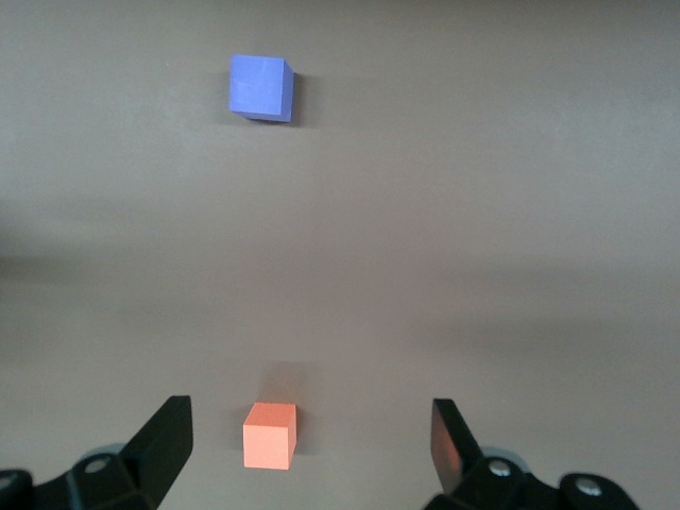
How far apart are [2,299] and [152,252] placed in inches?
9.46

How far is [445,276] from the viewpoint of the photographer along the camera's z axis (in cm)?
54.3

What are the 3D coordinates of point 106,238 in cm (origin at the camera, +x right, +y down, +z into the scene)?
(-32.4, -2.5, 56.1)

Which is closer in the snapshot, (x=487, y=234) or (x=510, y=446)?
(x=487, y=234)

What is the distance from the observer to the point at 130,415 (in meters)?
0.613

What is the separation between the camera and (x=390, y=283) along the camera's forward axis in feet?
1.803

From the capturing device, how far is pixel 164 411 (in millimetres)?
136

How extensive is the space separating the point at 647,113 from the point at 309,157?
0.413 metres

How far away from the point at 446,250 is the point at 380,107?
19.9 cm

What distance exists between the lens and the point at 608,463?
581 mm

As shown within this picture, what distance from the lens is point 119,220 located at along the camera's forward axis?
0.555 m

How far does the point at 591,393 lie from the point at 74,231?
747mm

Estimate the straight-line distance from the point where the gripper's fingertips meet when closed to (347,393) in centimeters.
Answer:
44.2

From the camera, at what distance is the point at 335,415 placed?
593 millimetres

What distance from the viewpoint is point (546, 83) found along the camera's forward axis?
49.1 cm

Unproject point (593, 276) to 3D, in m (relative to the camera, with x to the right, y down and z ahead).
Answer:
(0.327, 0.026, 0.532)

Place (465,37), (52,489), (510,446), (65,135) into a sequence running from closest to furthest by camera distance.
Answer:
(52,489) < (465,37) < (65,135) < (510,446)

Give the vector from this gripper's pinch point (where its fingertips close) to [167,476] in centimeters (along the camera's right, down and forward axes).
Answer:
(-4.4, 0.9, -3.7)

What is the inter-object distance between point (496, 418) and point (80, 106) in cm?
70.2

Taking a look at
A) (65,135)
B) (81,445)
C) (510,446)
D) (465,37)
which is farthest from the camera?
(81,445)

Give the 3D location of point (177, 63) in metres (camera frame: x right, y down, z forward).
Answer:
(-0.206, -0.242, 0.510)

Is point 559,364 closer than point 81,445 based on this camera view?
Yes

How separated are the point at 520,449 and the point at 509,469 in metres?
0.574

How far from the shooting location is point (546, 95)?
49.3 centimetres

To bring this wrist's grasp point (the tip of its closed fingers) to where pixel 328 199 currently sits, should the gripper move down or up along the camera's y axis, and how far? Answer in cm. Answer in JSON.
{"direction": "up", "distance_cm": 13.4}

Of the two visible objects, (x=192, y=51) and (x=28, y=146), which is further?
(x=28, y=146)

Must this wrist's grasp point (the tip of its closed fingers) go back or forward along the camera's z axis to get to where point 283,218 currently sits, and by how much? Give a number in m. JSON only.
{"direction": "forward", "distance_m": 0.378}
